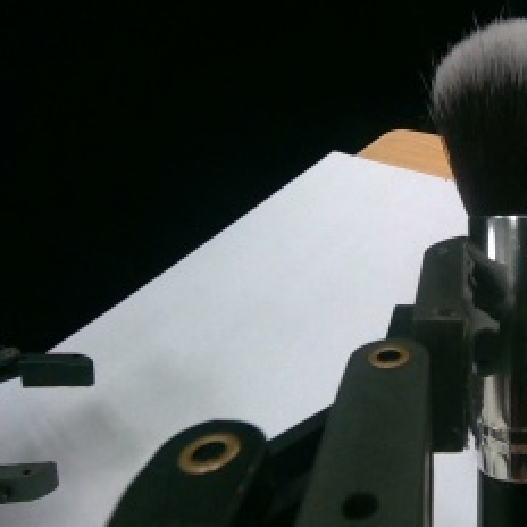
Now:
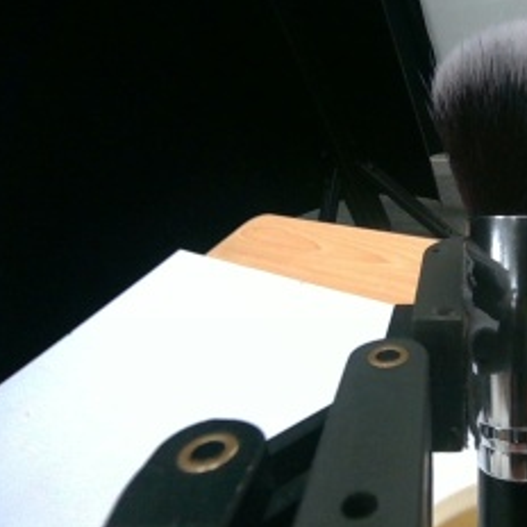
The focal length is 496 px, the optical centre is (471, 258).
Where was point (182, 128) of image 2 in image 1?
[308, 55]
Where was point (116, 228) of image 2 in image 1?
[250, 140]
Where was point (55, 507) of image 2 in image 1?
[281, 315]
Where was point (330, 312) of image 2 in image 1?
hidden
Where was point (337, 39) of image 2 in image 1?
out of view
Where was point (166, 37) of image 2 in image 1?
out of view
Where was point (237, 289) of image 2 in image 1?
[392, 182]
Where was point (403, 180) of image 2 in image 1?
hidden
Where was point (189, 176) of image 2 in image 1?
[309, 99]
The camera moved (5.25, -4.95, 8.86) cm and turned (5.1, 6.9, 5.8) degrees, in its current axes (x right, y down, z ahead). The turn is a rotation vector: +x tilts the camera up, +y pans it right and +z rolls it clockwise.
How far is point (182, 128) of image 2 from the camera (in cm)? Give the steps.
Match in image 1: (308, 55)
Lens distortion: small
Corrected for the turn = (308, 55) rotated by (-5.1, -6.9, -5.8) degrees = (227, 117)
Parallax in x = 227 − 182 = 45 px
Pixels from centre = 227 − 471 = -244 px
Depth = (focal length × move right − pixels from centre × move ahead) ÷ parallax = (496 × 5.25 − (-244) × 8.86) ÷ 45 = (2604 − (-2161.84)) ÷ 45 = 4765.84 ÷ 45 = 105.9 cm
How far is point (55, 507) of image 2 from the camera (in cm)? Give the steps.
Match in image 1: (281, 315)
Lens distortion: small
Corrected for the turn = (281, 315) rotated by (-5.1, -6.9, -5.8) degrees = (215, 388)
Parallax in x = 215 − 55 = 160 px
Pixels from centre = 215 − 471 = -256 px
Depth = (focal length × move right − pixels from centre × move ahead) ÷ parallax = (496 × 5.25 − (-256) × 8.86) ÷ 160 = (2604 − (-2268.16)) ÷ 160 = 4872.16 ÷ 160 = 30.5 cm
